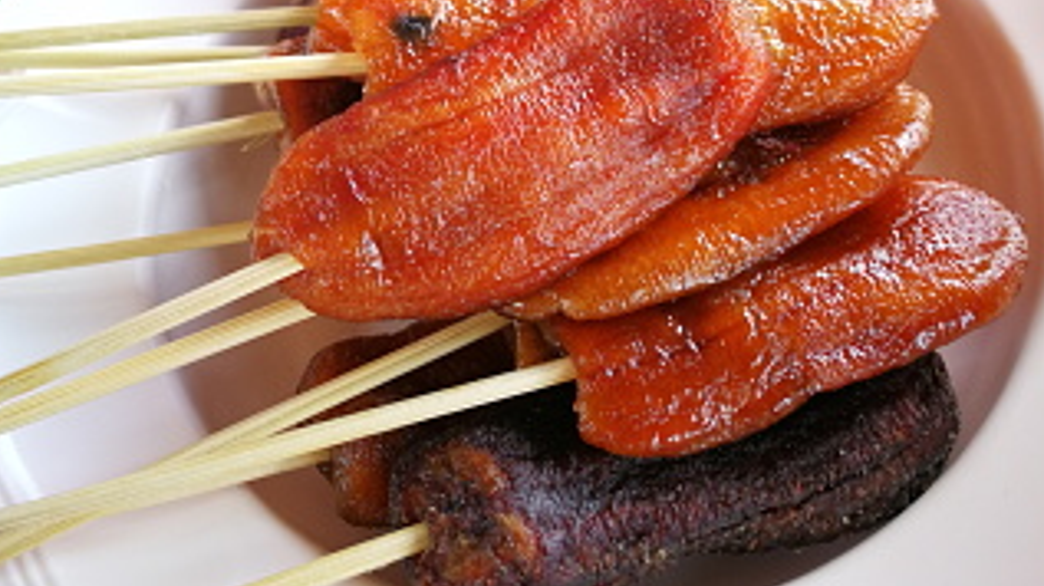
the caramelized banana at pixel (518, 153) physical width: 4.5 cm
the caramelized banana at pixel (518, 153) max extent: 10.6 cm
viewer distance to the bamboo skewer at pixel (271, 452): 44.5 cm
